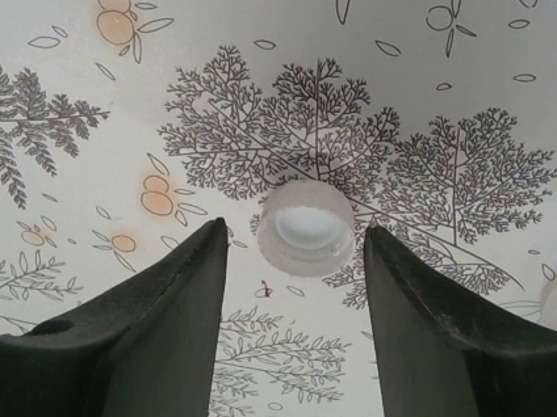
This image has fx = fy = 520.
the floral table cover near (469, 12)–the surface at (38, 81) distance - 123 mm
nearer to lens (the floral table cover near (469, 12) / the white cap near (305, 226)) - The floral table cover
foreground pick, the surface at (225, 83) vs the surface at (93, 286) - The surface at (225, 83)
camera range to the surface at (38, 81) - 152 mm
more distant of the surface at (355, 320) / the surface at (54, 129) - The surface at (355, 320)
the surface at (474, 159) camera distance - 152 mm
the surface at (46, 106) distance from lens - 157 mm
